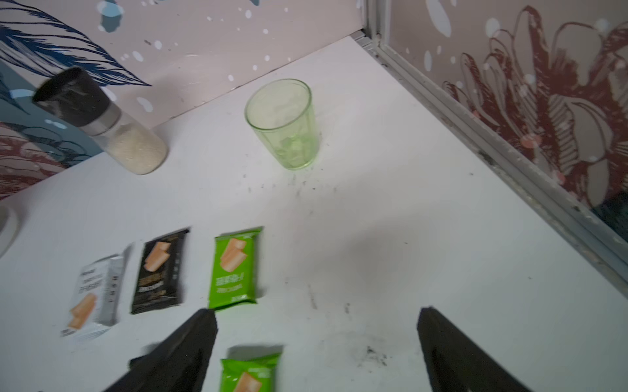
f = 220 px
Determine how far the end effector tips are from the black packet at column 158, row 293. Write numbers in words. twenty-one centimetres
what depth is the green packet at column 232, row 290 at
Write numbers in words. twenty-one centimetres
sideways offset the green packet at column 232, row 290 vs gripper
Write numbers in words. left by eight centimetres
